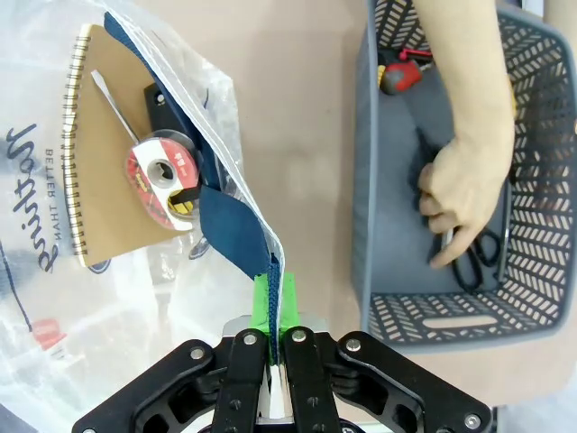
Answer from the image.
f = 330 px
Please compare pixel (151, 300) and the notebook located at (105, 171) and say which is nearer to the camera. notebook located at (105, 171)
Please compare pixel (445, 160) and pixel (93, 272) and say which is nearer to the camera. pixel (445, 160)
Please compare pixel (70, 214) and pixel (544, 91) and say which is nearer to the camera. pixel (70, 214)
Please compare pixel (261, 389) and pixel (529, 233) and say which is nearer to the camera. pixel (261, 389)
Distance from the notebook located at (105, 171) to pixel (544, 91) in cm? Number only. 45.0
